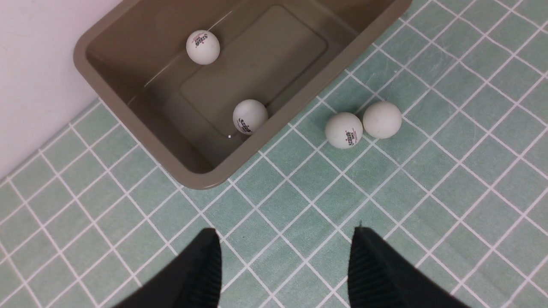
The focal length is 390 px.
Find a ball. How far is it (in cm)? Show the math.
Location: (343, 127)
Endpoints: (330, 144), (357, 117)
Size in pixels = √((357 − 330)² + (144 − 117)²) = 38 px
Actual size ≈ 4.0 cm
Depth = focal length × actual size ÷ size in pixels = 390 × 4.0 ÷ 38 = 41.1 cm
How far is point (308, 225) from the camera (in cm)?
41.6
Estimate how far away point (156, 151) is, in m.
0.362
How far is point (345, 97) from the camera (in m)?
0.456
